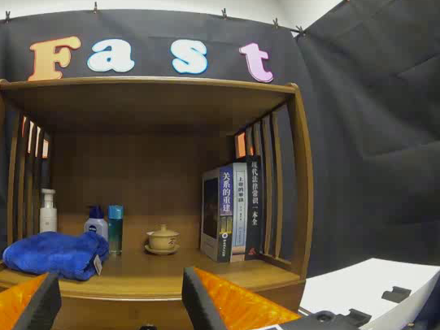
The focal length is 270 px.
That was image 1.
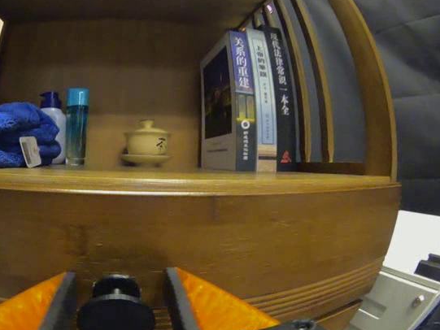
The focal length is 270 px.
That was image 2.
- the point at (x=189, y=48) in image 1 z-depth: 1.324 m
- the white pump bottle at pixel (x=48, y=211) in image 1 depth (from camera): 0.527 m
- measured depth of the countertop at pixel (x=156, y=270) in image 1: 0.486 m
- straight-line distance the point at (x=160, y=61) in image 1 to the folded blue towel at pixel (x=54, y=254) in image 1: 1.178 m
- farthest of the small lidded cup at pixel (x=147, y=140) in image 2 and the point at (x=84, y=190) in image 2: the small lidded cup at pixel (x=147, y=140) in image 2
